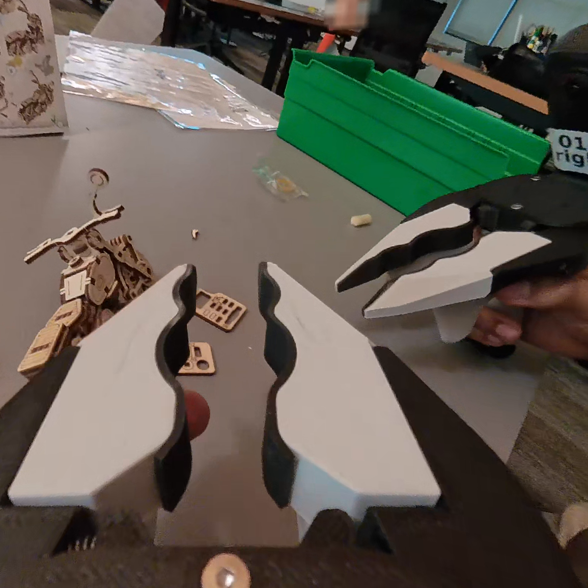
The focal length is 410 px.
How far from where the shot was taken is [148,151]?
0.398m

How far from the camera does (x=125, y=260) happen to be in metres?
0.212

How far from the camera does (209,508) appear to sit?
0.553 feet

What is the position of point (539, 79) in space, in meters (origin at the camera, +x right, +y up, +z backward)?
(0.755, 0.683, -1.463)

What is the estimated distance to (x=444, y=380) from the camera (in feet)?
0.976

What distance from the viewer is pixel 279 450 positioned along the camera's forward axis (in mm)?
72

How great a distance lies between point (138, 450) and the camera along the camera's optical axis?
66 millimetres

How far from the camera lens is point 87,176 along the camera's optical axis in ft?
1.062

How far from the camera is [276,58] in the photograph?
9.851 ft

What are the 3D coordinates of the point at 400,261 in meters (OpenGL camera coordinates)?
(0.061, 0.019, -0.264)

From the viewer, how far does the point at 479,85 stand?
5.034ft

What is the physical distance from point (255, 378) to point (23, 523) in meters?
0.180

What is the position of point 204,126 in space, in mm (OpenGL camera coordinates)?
(-117, 208, -502)
